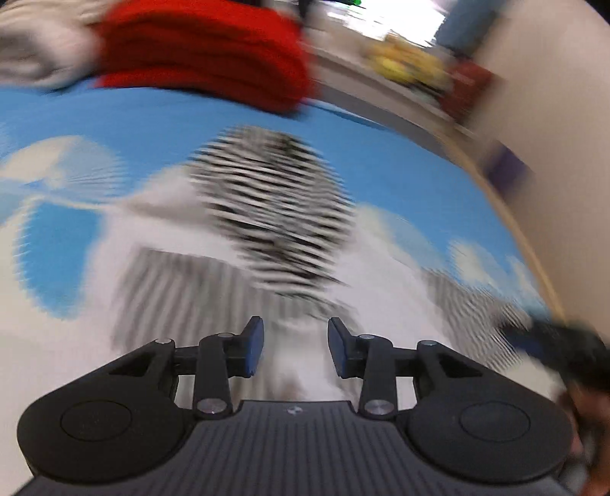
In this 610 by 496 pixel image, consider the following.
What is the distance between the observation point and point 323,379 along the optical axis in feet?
0.935

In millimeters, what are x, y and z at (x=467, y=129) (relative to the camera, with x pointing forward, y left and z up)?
(1232, -915, 679)

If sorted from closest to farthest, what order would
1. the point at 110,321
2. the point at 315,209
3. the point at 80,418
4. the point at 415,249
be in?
the point at 80,418
the point at 110,321
the point at 315,209
the point at 415,249

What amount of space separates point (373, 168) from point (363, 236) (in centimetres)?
27.8

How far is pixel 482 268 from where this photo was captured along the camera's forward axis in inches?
23.15

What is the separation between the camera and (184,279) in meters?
0.298

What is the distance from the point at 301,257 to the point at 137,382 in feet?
1.058

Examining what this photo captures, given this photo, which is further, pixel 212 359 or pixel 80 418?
pixel 212 359

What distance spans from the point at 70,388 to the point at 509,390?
12.0 centimetres

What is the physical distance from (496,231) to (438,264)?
47.2 cm

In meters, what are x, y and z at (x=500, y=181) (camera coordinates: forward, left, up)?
(1.134, -1.017, 0.374)

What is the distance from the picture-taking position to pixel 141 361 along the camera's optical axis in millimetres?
80

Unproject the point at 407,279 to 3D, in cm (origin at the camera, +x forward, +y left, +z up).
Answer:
(44.8, -18.2, -4.1)

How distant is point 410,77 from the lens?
1119mm

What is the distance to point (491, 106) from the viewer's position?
1093 millimetres

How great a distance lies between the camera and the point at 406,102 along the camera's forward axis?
3.783 feet

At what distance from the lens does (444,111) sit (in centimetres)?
118.8

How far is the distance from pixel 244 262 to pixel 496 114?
1.571 meters

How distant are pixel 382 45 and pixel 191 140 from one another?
1189 mm

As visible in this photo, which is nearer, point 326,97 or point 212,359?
point 212,359

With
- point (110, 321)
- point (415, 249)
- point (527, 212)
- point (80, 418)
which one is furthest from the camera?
point (527, 212)

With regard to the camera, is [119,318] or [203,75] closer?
[119,318]

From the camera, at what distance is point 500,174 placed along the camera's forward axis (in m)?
1.113
